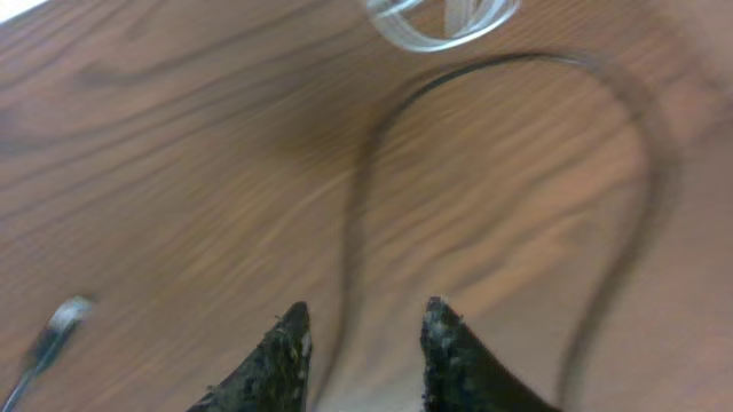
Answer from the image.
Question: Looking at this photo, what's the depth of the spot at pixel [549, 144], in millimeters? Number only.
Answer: 256

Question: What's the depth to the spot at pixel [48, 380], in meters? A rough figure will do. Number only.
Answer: 0.22

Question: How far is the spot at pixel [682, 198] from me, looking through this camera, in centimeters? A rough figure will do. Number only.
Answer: 25

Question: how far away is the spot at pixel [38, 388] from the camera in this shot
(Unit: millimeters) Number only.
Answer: 222

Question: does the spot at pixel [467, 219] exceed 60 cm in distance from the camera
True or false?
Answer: false

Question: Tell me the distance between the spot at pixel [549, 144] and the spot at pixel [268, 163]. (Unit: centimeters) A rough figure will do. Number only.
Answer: 19

